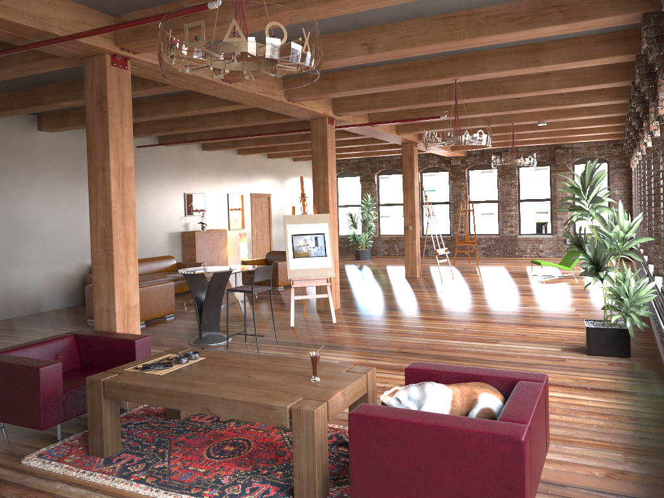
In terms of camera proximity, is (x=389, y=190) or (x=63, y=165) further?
(x=389, y=190)

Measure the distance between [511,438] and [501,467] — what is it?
15cm

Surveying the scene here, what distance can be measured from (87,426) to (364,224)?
14.0 m

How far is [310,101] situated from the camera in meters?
8.34

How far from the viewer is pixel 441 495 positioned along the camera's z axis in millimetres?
2720

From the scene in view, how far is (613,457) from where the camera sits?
3666mm

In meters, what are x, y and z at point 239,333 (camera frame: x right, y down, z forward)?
(-1.13, 1.35, 7.00)

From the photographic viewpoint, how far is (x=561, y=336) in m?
7.01

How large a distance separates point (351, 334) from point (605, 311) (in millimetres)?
3015

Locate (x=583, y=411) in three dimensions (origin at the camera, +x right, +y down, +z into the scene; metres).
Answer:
(1.96, 1.48, 4.49)

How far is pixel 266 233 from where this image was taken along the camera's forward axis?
16.4 meters

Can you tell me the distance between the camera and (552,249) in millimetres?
16354

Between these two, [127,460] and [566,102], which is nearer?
[127,460]

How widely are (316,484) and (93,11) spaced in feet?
13.6

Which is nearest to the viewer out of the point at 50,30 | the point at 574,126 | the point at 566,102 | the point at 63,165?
the point at 50,30

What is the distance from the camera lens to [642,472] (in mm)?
3455

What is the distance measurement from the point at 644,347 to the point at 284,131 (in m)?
6.63

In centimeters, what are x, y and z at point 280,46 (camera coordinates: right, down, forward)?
(-23, -78, 255)

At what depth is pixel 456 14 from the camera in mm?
5205

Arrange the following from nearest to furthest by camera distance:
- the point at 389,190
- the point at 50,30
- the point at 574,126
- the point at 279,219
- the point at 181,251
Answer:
the point at 50,30 < the point at 574,126 < the point at 181,251 < the point at 279,219 < the point at 389,190

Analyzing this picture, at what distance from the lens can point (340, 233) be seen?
19.4 meters

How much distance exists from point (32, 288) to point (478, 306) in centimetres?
747
